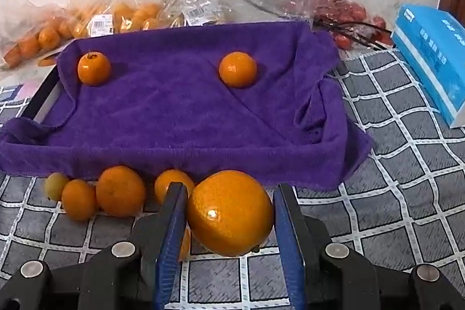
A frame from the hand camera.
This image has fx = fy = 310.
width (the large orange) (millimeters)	32
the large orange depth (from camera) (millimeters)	105
